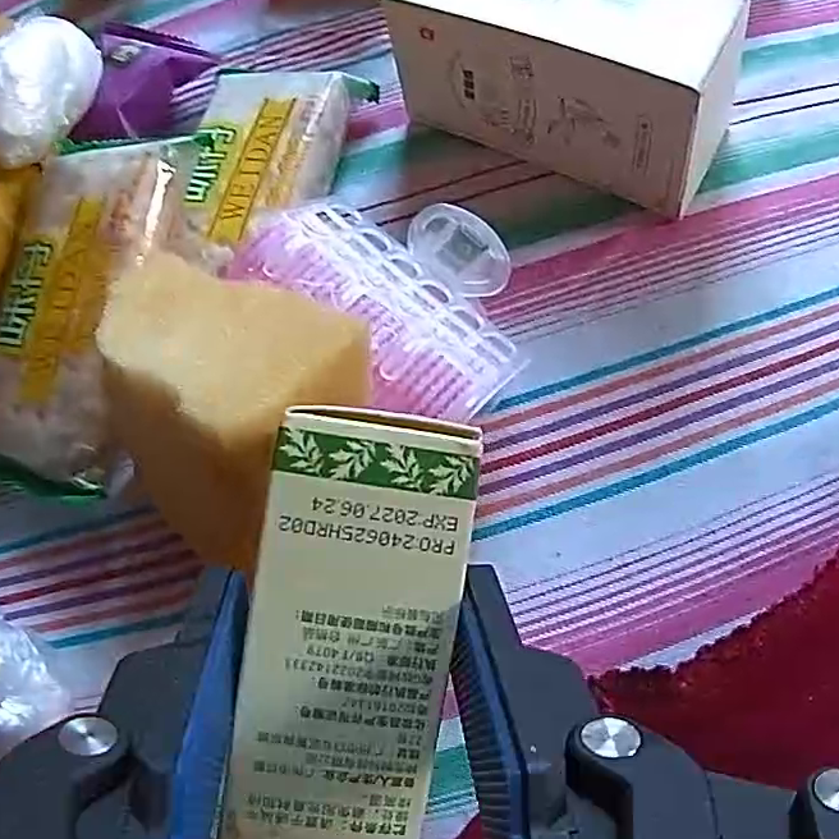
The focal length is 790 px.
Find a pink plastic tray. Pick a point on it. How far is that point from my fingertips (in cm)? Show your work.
Where the fingertips would meet: at (348, 599), depth ≈ 12.9 cm
Pink plastic tray: at (412, 305), depth ≈ 17.8 cm
Forward = object depth - fingertip depth = 17.8 - 12.9 = 4.9 cm
Right of the fingertips ≈ 1.5 cm
Down from the fingertips ≈ -5.4 cm
Total distance = √(forward² + right² + down²) = √(4.9² + 1.5² + (-5.4)²) = 7.4 cm
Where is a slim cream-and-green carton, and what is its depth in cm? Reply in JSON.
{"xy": [348, 637], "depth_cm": 10.9}
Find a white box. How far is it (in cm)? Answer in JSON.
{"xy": [578, 62], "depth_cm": 19.1}
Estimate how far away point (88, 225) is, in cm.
20.8
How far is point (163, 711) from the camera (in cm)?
8.2
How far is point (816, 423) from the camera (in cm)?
17.8
